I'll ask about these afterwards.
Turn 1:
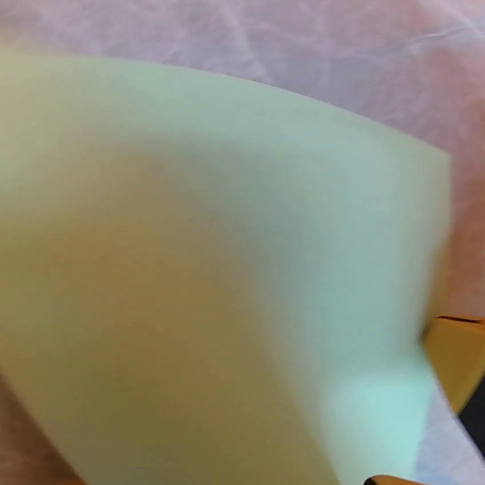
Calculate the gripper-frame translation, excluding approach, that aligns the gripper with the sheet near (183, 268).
Relative to where the gripper currently aims, the sheet near (183, 268) lies 0.4 cm to the left and 4.5 cm up.
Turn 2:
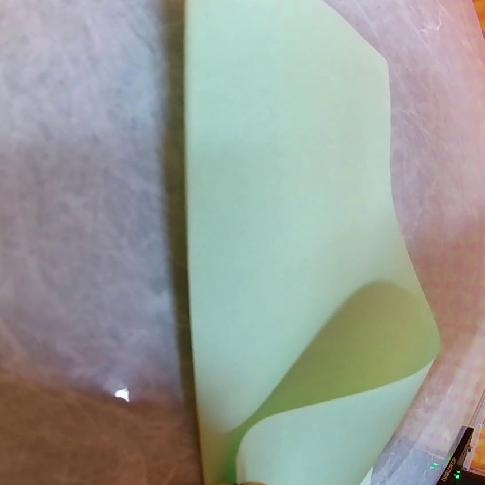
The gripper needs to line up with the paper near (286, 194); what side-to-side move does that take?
To line the gripper up with the paper near (286, 194), it needs to move 2.1 cm to the right.
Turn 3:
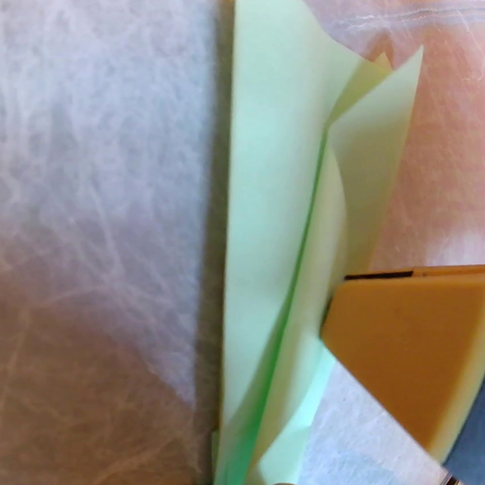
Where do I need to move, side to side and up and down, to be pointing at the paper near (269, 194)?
Aiming the tool tip at the paper near (269, 194) without moving forward requires 1.5 cm to the right and 6.6 cm up.
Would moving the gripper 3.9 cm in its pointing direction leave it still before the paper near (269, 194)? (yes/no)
No
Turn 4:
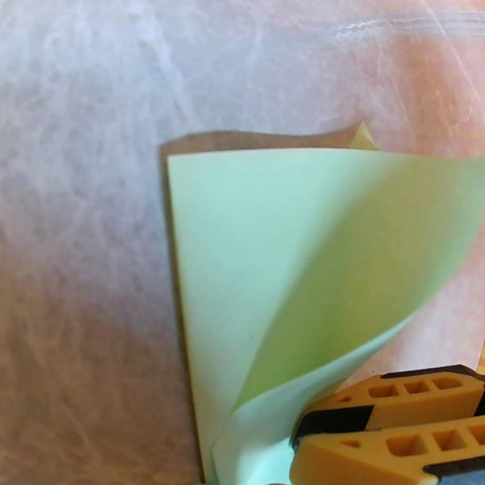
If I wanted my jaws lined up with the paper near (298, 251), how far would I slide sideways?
Centering the tool tip on the paper near (298, 251) calls for a sideways translation of 2.4 cm to the right.
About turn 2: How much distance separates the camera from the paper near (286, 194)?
The camera sees the paper near (286, 194) at a depth of 8.8 cm.
